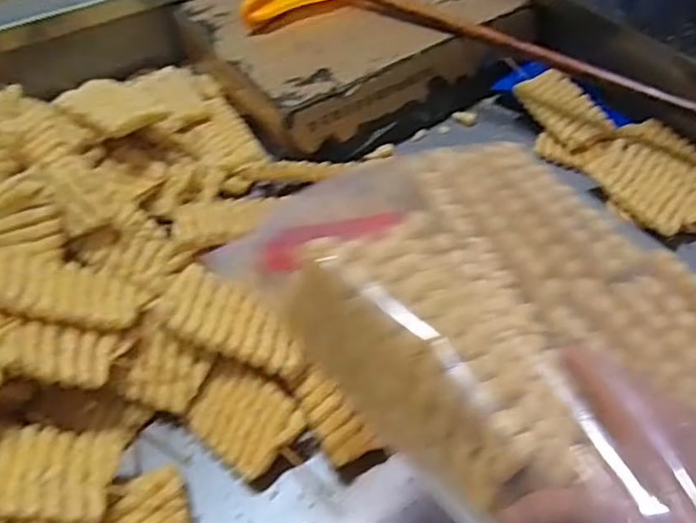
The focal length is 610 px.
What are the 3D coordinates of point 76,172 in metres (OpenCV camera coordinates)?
(-0.270, -0.088, 0.695)

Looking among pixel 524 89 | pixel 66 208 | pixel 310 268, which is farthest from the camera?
pixel 524 89

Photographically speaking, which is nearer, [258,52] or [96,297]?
[96,297]

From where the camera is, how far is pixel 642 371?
344 millimetres

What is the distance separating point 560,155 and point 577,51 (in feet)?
0.618

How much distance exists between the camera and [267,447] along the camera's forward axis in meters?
0.555

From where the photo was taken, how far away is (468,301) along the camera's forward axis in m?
0.350

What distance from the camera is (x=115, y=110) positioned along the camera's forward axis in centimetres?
76.6

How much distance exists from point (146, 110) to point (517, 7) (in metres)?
0.539

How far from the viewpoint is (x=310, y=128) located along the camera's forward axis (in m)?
0.808

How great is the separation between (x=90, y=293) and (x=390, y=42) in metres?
0.518

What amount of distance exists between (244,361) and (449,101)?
1.768 ft

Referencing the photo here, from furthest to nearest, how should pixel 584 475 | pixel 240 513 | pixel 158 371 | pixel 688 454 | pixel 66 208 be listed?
pixel 66 208
pixel 158 371
pixel 240 513
pixel 584 475
pixel 688 454

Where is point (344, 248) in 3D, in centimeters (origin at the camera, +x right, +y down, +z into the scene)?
(0.1, -0.6, 34.7)

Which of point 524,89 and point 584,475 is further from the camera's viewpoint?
point 524,89

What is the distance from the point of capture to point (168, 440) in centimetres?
60.9

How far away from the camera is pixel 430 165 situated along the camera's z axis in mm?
451

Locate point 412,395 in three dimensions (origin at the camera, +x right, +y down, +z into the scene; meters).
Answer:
(0.036, 0.072, 0.317)

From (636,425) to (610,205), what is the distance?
1.615 feet

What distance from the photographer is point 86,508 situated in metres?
0.517

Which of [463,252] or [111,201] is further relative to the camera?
[111,201]

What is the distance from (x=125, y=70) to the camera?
3.747 feet

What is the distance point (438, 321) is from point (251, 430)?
30.7 centimetres
